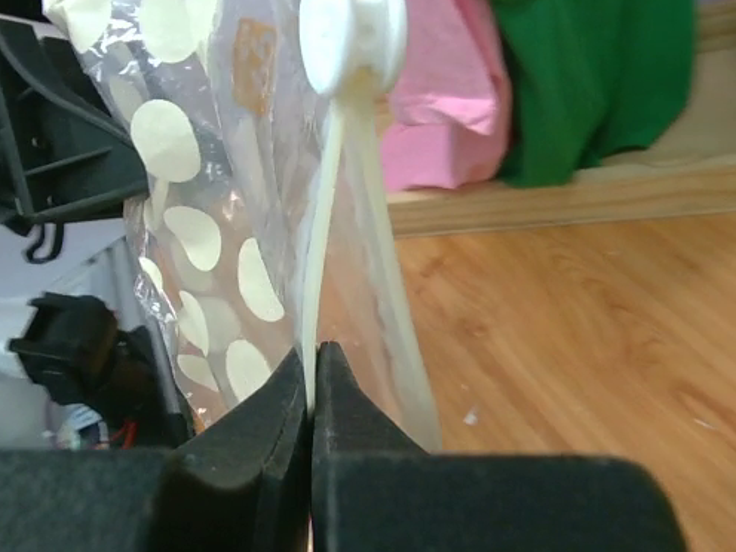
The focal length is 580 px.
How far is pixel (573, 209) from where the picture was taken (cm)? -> 53.1
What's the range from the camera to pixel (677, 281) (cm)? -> 47.1
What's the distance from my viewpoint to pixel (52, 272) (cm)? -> 80.9
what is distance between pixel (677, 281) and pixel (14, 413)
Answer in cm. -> 73.2
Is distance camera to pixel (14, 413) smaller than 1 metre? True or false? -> True
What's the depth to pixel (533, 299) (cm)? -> 51.1
